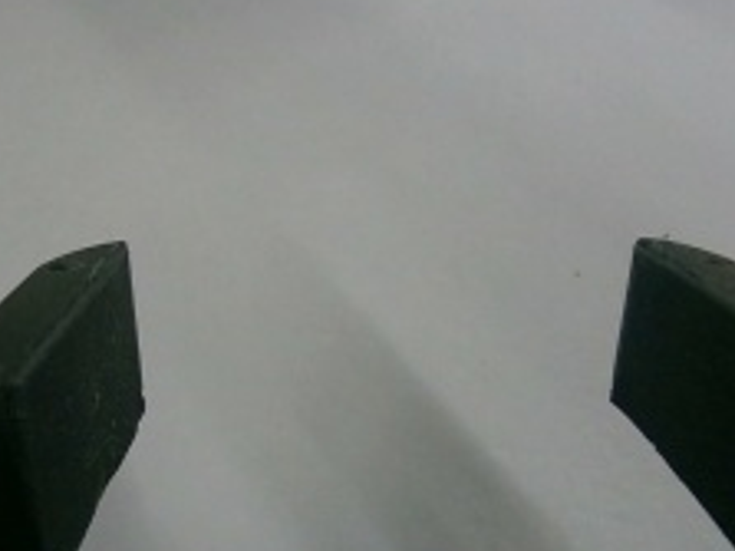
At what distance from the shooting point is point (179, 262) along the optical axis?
168 millimetres

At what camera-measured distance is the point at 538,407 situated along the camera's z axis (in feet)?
0.492

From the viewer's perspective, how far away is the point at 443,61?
0.662ft

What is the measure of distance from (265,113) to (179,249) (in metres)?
0.046

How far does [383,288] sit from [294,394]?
0.032 metres

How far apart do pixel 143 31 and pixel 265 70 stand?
0.040 m

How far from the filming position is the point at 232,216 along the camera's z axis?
0.573 ft

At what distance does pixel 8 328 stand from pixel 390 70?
0.145m

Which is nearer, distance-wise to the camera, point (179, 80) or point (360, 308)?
point (360, 308)

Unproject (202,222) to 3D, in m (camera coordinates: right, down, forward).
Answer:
(-0.040, -0.013, 0.174)

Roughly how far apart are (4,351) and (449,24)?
170mm

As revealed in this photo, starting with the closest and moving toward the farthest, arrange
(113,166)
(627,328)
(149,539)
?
(627,328) → (149,539) → (113,166)

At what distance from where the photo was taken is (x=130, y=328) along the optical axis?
0.100 metres

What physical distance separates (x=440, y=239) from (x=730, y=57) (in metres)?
0.101

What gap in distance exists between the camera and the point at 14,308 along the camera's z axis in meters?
0.082

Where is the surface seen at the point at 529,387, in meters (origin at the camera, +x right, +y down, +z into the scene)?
(0.034, 0.024, 0.152)

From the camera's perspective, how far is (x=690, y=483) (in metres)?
0.090

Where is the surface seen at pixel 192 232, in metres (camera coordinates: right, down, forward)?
(-0.042, -0.010, 0.172)

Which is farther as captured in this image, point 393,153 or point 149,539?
point 393,153

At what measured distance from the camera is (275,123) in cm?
19.0

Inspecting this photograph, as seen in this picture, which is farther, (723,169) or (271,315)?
(723,169)

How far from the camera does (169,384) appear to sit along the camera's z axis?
0.499ft

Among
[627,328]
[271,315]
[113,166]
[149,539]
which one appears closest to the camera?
[627,328]
